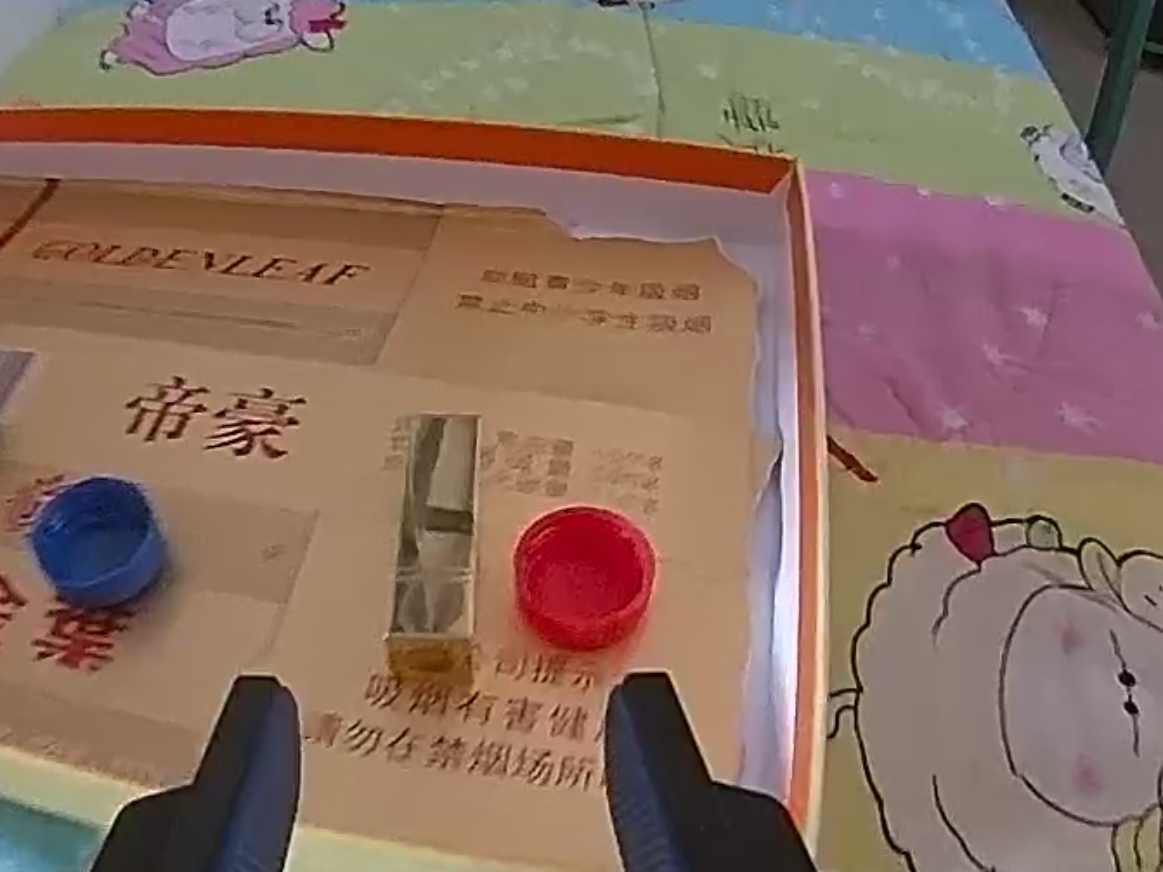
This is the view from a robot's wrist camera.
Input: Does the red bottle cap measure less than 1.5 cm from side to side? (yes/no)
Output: no
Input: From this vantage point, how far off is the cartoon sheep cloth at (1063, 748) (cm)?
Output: 20.2
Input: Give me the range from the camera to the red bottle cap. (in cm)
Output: 23.8
